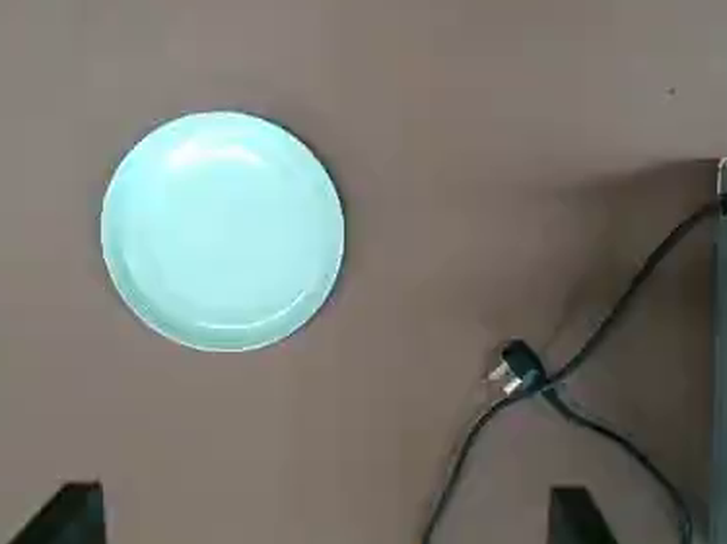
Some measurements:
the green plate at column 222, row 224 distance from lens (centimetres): 58.8
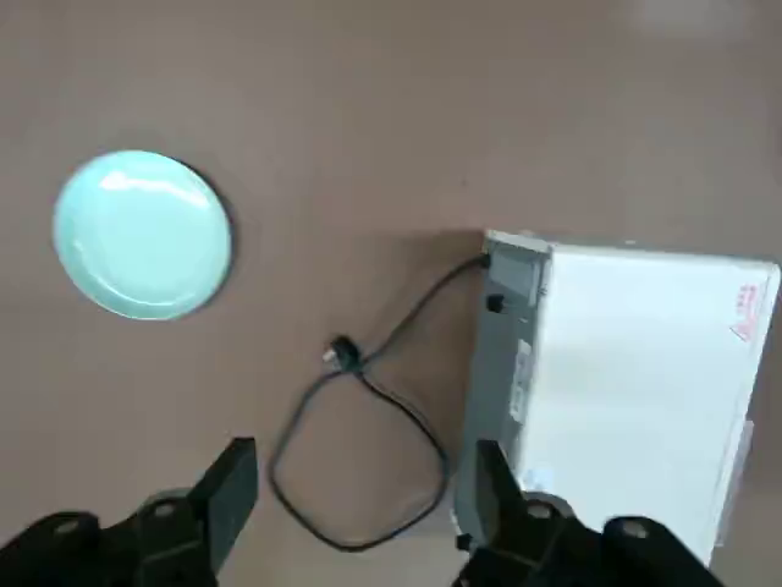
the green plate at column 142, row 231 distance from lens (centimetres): 52.9
